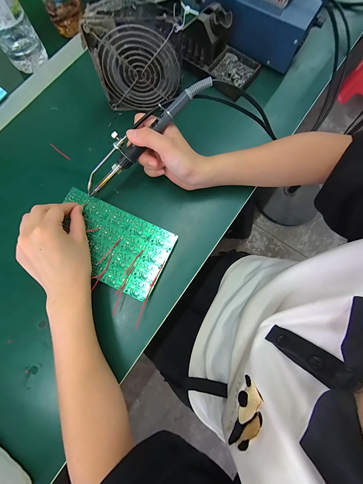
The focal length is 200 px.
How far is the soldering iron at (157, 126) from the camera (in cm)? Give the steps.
Edge pixels: (89, 196), (210, 76)
Real size across the line of sight ~ 21.8 cm
Apparent size = sqrt((210 - 89)**2 + (196 - 76)**2) = 170 px
Distance = focal length * real size / apparent size = 200 * 21.8 / 170 = 25.6 cm
